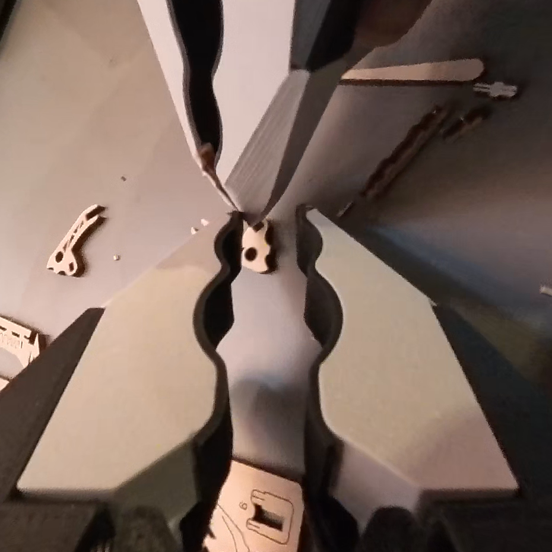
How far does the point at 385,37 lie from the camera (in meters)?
0.100

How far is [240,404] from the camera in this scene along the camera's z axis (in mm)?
152

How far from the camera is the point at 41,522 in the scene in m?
0.060

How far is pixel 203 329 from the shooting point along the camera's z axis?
0.303 feet

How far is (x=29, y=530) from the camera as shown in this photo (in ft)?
0.194

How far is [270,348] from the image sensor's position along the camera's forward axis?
0.151m

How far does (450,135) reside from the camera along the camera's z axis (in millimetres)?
134

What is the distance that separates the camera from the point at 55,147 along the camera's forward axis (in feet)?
0.729

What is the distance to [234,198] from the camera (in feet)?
0.440
